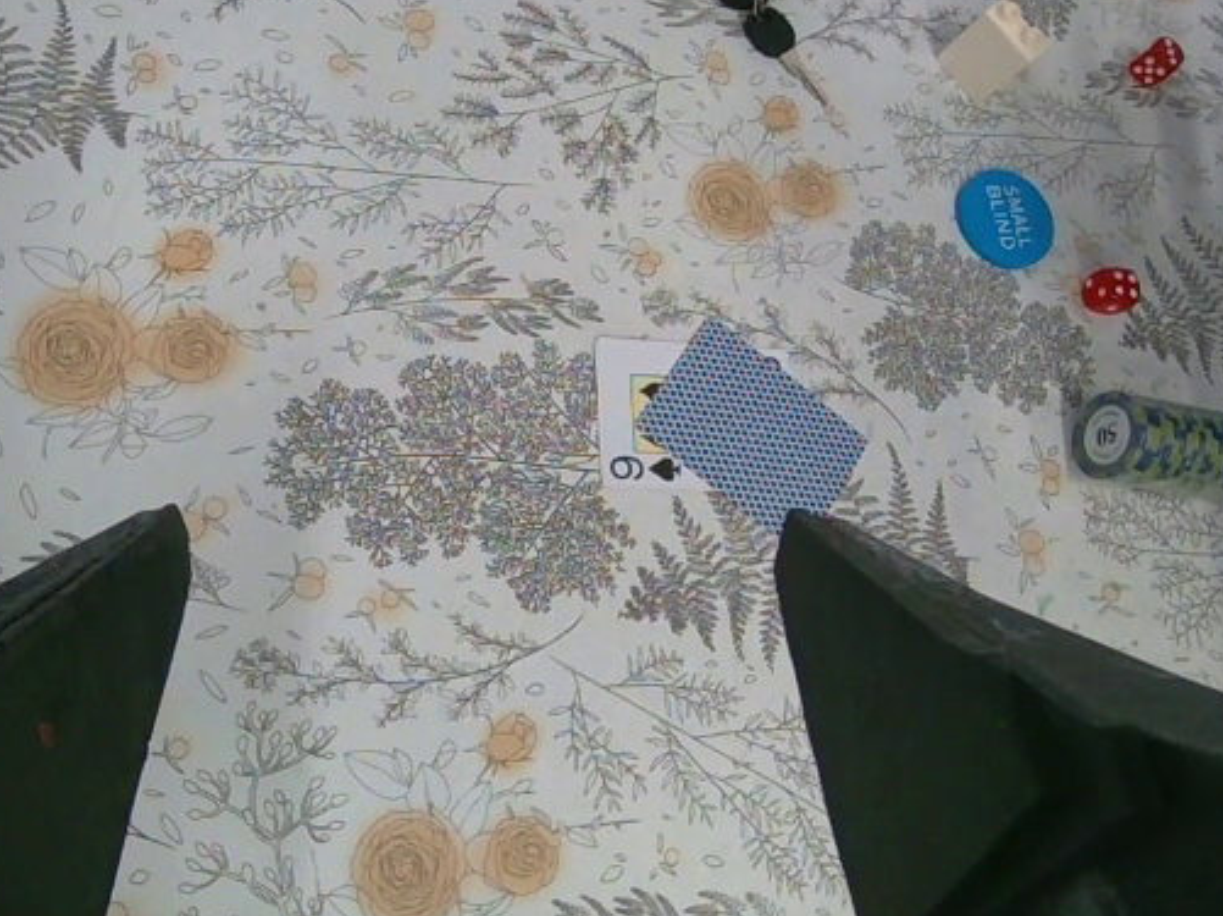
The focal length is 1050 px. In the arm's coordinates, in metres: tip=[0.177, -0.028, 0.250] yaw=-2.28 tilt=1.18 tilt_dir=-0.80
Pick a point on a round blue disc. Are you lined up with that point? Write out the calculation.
Round blue disc: at (999, 206)
Spot straight below the gripper: (339, 650)
Gap right in the picture: about 0.299 m
Gap up in the picture: about 0.209 m
Picture right, in the arm's axes = (cos(yaw), sin(yaw)) = (cos(-2.28), sin(-2.28)) = (-0.651, -0.759)
Picture up, in the arm's axes = (-sin(yaw), cos(yaw)) = (0.759, -0.651)
Move = gap right * picture right + gap up * picture up = 0.299 * (-0.651, -0.759) + 0.209 * (0.759, -0.651) = (-0.036, -0.363) m
Target = tip + move = (0.177, -0.028) + (-0.036, -0.363) = (0.141, -0.391) m
Distance to move = sqrt((-0.036)^2 + (-0.363)^2) = 0.365 m
Lined up (within 0.02 m)? 0.365 >= 0.02, so no
